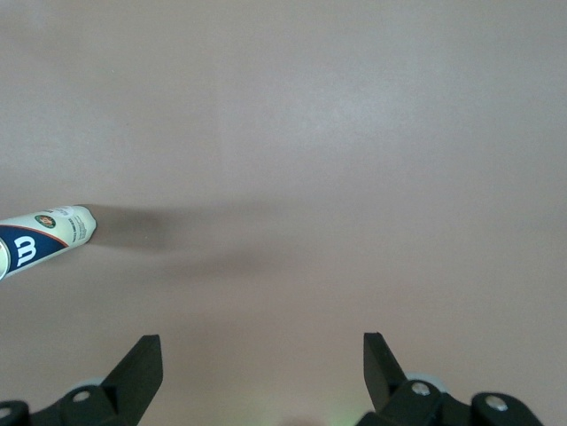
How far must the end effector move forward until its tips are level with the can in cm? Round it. Approx. 30 cm.
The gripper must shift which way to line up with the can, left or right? Left, no doubt.
